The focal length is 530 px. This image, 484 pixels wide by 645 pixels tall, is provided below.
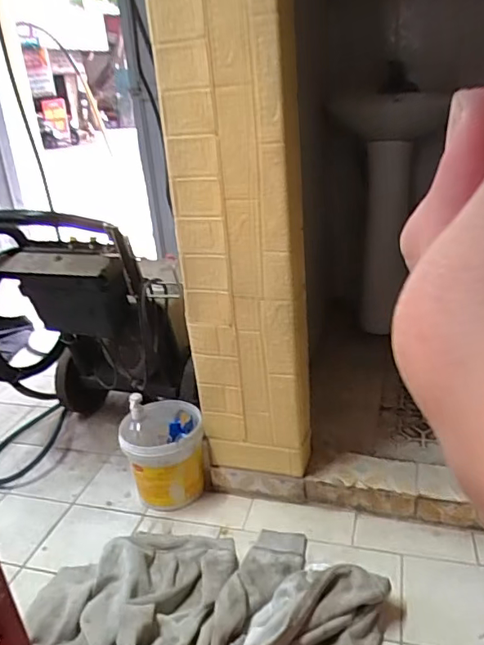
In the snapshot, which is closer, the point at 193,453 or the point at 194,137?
the point at 194,137

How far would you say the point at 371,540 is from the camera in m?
1.13

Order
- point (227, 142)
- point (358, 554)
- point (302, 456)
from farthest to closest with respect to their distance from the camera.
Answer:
point (302, 456), point (358, 554), point (227, 142)

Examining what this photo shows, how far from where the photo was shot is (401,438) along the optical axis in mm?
1359

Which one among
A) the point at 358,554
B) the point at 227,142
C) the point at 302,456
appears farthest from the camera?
the point at 302,456

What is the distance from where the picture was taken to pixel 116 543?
3.528 feet

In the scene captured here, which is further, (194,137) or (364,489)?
(364,489)

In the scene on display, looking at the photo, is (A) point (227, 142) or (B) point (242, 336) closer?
(A) point (227, 142)

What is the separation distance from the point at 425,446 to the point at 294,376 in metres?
0.45

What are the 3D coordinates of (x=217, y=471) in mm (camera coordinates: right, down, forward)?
(-61, 363, 1285)

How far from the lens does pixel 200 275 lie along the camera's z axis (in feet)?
3.53

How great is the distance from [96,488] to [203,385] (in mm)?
425

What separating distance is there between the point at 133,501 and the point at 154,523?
11.7 centimetres

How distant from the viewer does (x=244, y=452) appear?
4.050 feet

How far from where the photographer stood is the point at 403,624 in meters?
0.95

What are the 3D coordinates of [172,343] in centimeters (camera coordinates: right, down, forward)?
(-17.8, 5.3, 133.7)

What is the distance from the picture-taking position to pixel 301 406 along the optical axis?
1.16 metres

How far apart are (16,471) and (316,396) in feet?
2.71

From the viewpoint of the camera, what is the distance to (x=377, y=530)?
3.777 ft

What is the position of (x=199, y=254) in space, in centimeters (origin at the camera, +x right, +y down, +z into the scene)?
(-8.4, -13.6, 104.9)

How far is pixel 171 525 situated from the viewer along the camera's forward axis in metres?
1.20

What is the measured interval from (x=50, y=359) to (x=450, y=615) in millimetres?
1124

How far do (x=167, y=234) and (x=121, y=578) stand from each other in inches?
46.52
